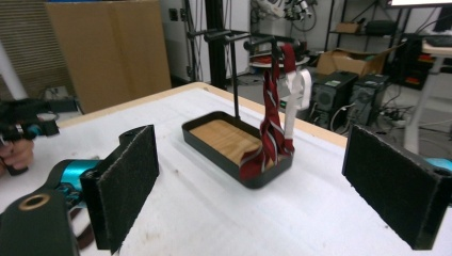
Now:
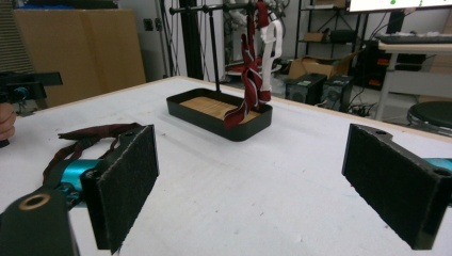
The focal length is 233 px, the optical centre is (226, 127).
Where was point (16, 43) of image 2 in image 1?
[50, 32]
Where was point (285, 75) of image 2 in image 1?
[313, 67]
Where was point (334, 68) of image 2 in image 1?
[367, 64]
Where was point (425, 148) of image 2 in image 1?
out of view
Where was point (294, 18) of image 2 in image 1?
[327, 6]
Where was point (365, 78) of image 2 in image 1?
[402, 75]
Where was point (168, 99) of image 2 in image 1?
[184, 127]
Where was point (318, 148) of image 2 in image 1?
[343, 209]
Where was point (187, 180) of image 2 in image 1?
[194, 244]
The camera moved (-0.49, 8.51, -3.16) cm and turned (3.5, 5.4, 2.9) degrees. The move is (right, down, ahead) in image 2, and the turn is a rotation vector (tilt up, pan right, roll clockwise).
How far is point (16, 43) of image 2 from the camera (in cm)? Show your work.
Same point in image 1: (50, 32)
Lens distortion: small
With the camera's turn undone = (50, 32) rotated by (-3.5, -5.4, -2.9) degrees = (13, 51)
Shift in y = 51 - 43 = 8 px, too small to triangulate
Estimated depth ≈ 207.0 cm
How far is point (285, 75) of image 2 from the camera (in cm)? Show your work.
Same point in image 1: (313, 67)
Lens distortion: small
With the camera's turn undone = (313, 67) rotated by (-3.5, -5.4, -2.9) degrees = (285, 80)
Shift in y = 80 - 75 = 5 px, too small to triangulate
Estimated depth ≈ 323.0 cm
